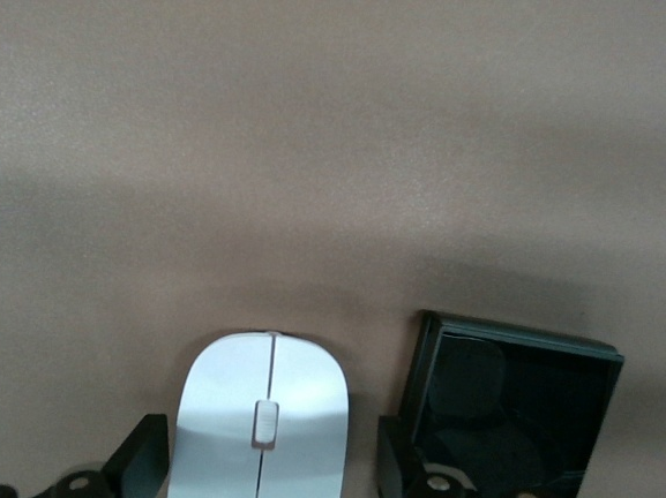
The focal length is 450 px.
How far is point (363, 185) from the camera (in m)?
0.151
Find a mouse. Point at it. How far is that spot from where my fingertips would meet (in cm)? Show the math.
Where the fingertips would meet: at (272, 450), depth ≈ 16.4 cm
Mouse: at (262, 421), depth ≈ 14.0 cm
Forward = object depth - fingertip depth = 14.0 - 16.4 = -2.4 cm
Right of the fingertips ≈ -0.2 cm
Down from the fingertips ≈ -1.8 cm
Straight-line distance = √(forward² + right² + down²) = √((-2.4)² + (-0.2)² + (-1.8)²) = 3.0 cm
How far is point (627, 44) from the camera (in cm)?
15.2
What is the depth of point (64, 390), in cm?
15.2
